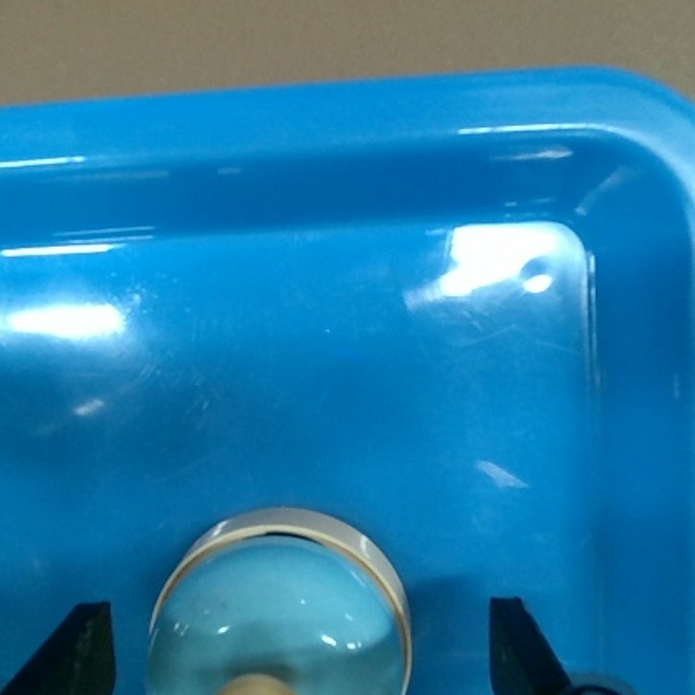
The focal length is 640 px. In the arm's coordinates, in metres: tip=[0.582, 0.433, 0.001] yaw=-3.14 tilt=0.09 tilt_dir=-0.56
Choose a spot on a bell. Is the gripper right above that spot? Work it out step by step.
Bell: pixel (278, 651)
Where the gripper would land: (300, 611)
Error right in the image ≈ 0.000 m
Error up in the image ≈ 0.005 m (as if seen from straight overhead; perspective puts the point's pixel below the landing spot)
Image right, in the arm's axes = (cos(yaw), sin(yaw)) = (cos(-3.14), sin(-3.14)) = (-1.000, -0.002)
Image up, in the arm's axes = (-sin(yaw), cos(yaw)) = (0.002, -1.000)
Move = error right · image right + error up · image up = 0.000 · (-1.000, -0.002) + 0.005 · (0.002, -1.000) = (0.000, -0.005) m
Target = tip + move = (0.582, 0.433) + (0.000, -0.005) = (0.582, 0.428) m
Distance to move = √(0.000² + (-0.005)²) = 0.005 m
Lined up (within 0.02 m)? 0.005 < 0.02, so yes
